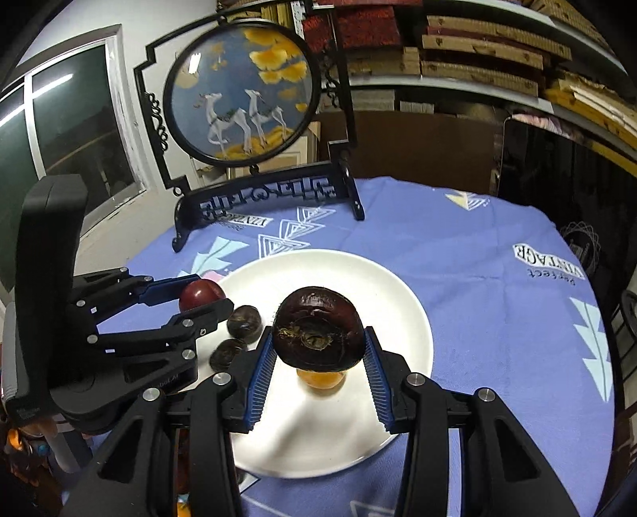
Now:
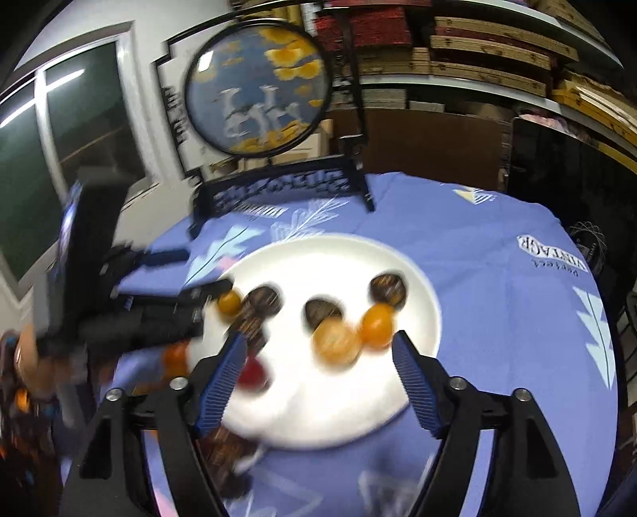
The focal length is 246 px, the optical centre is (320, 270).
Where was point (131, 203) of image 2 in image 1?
[118, 210]
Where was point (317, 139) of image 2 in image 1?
[305, 142]
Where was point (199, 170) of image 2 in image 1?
[185, 178]
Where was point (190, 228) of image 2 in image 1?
[175, 240]
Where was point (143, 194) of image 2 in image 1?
[131, 201]
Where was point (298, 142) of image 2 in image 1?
[284, 148]
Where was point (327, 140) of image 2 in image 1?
[316, 143]
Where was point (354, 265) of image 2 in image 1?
[341, 281]
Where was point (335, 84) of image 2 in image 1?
[322, 86]
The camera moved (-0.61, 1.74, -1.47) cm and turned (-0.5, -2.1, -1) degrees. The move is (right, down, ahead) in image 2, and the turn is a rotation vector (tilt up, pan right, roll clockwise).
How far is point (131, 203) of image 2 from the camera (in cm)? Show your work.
Same point in image 1: (118, 210)
Lens distortion: too large to triangulate
Estimated depth ≈ 101.2 cm
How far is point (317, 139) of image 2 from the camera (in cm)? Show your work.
Same point in image 1: (305, 142)
Lens distortion: too large to triangulate
Estimated depth ≈ 111.5 cm
